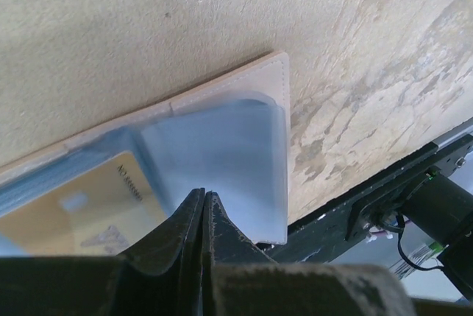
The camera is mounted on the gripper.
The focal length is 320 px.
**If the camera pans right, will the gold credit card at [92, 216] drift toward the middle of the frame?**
No

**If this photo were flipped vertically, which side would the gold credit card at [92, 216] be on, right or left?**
Left

